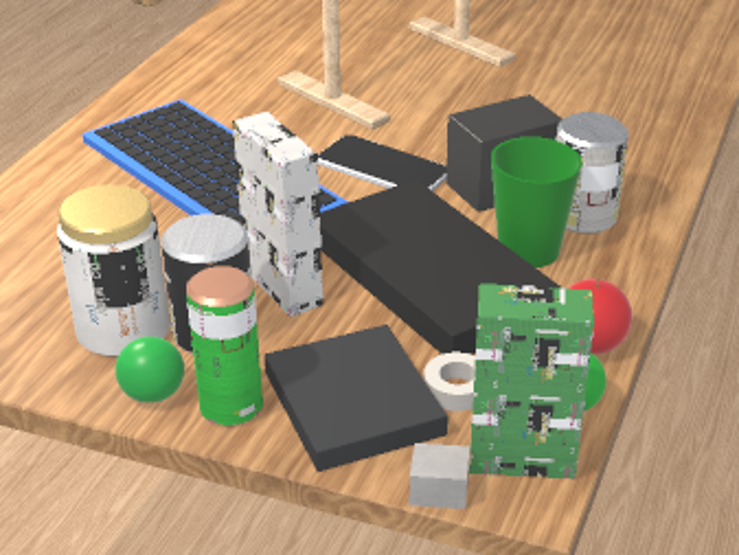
Pick the nearer of the spot at [132, 216] and the spot at [387, 211].
Answer:
The spot at [132, 216].
Pick the nearer of the box at [279, 211] and the block at [439, 477].
Answer:
The block.
Pick the nearer of the cup at [533, 205] and the spot at [369, 470].
Answer:
The spot at [369, 470].
Pick the nearer of the can at [597, 170] and the spot at [422, 393].
Answer:
The spot at [422, 393].
Pick the nearer of the spot at [529, 205] and the spot at [253, 343].
Answer:
The spot at [253, 343].
Can you tell how far the spot at [38, 231] is from the camera?
Answer:
Approximately 136.1 centimeters.
